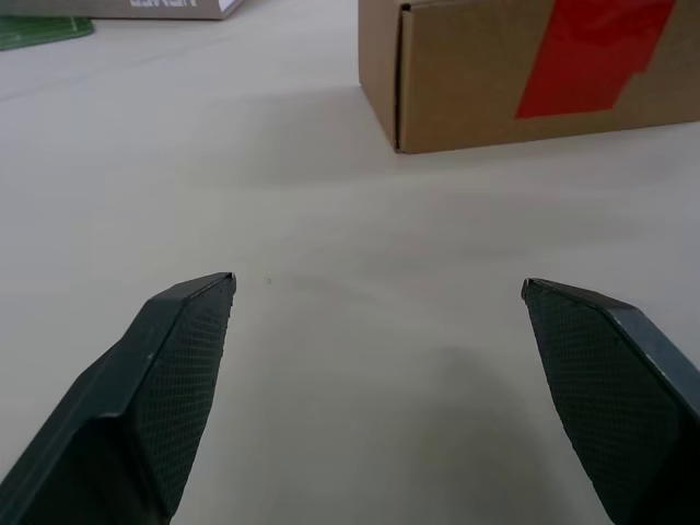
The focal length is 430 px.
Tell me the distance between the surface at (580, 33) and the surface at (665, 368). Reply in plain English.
Straight-line distance, the surface at (580, 33) to the surface at (665, 368): 15.3 centimetres.
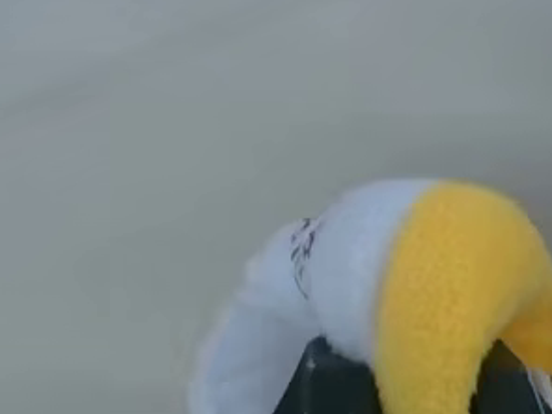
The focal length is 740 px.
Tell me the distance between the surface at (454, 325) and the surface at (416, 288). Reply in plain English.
Straight-line distance, the surface at (454, 325) to the surface at (416, 288): 0.5 centimetres.
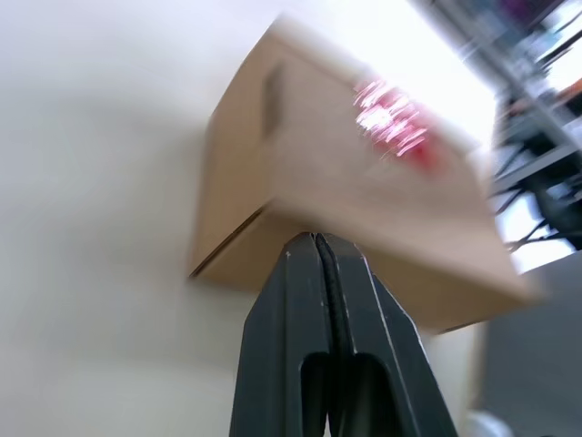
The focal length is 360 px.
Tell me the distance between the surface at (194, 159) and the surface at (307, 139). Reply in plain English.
Straight-line distance, the surface at (194, 159) to the surface at (307, 139): 6.7 centimetres.
